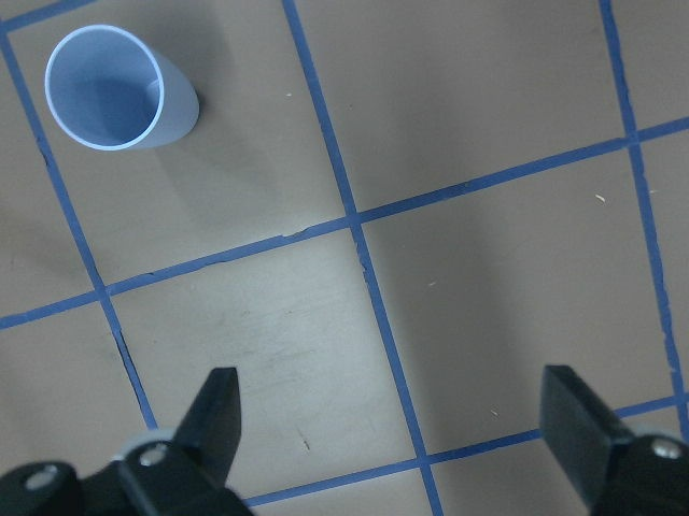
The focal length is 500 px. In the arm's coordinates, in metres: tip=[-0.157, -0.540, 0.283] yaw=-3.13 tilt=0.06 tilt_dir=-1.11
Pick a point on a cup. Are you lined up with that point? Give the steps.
Cup: pixel (115, 96)
Going straight down, the gripper lands at: (382, 250)
Offset right in the picture ≈ -0.209 m
Offset up in the picture ≈ 0.128 m
Picture right, in the arm's axes = (cos(yaw), sin(yaw)) = (cos(-3.13), sin(-3.13)) = (-1.000, -0.012)
Picture up, in the arm's axes = (-sin(yaw), cos(yaw)) = (0.012, -1.000)
Move = offset right × picture right + offset up × picture up = -0.209 × (-1.000, -0.012) + 0.128 × (0.012, -1.000) = (0.211, -0.125) m
New position = tip + move = (-0.157, -0.540) + (0.211, -0.125) = (0.054, -0.665) m
Distance to move = √(0.211² + (-0.125)²) = 0.245 m
Lined up (within 0.02 m)? 0.245 ≥ 0.02, so no
